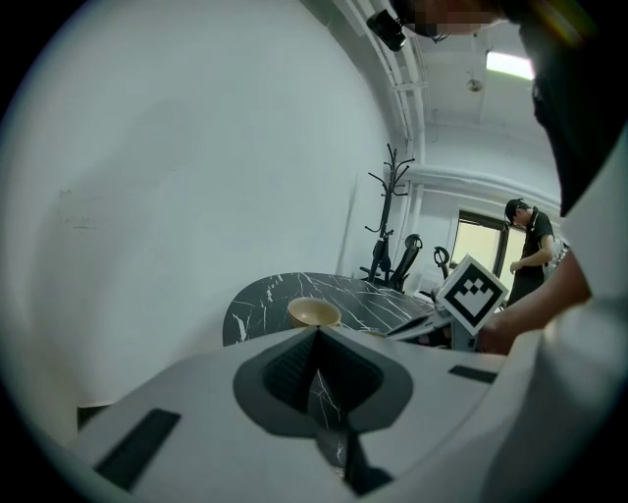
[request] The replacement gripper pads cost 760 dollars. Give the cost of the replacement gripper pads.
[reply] The replacement gripper pads cost 760 dollars.
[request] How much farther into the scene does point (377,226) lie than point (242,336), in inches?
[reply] Close to 66.8 inches.
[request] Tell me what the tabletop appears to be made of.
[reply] It seems to be black marble, or a marble-look surface, with white veins.
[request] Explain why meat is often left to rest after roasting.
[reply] Resting lets the juices settle back through the meat, so less runs out when it is carved.
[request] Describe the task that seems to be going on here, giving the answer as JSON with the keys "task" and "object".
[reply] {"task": "using a hand-held gripper to approach or handle an item on a table", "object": "bowl"}
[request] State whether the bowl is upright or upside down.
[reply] The bowl is upright, with its open side facing up.
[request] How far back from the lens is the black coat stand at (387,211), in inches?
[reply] Estimated at 42.7 inches.
